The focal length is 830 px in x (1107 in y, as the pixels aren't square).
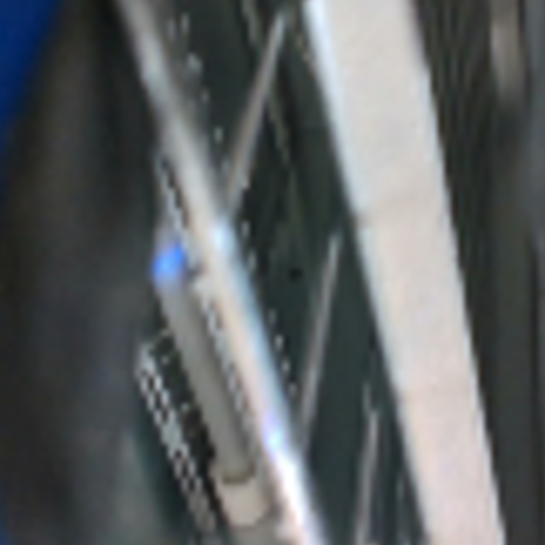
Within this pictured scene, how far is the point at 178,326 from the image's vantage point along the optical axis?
8.05 inches

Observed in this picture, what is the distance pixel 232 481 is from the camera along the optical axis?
0.746 feet

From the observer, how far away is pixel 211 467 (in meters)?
0.230

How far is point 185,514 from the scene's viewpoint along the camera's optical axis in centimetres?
23.1

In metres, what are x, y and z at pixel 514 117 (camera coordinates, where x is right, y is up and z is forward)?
(0.084, 0.040, 0.284)

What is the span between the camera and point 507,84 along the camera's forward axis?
290 millimetres

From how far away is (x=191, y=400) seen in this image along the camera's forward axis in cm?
22.0

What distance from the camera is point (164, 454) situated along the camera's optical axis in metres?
0.222

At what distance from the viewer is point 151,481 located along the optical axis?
21.8 centimetres

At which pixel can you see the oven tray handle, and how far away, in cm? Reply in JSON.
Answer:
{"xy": [225, 386], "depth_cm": 21.2}

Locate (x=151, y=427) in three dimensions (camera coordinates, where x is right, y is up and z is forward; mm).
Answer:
(-31, -30, 216)
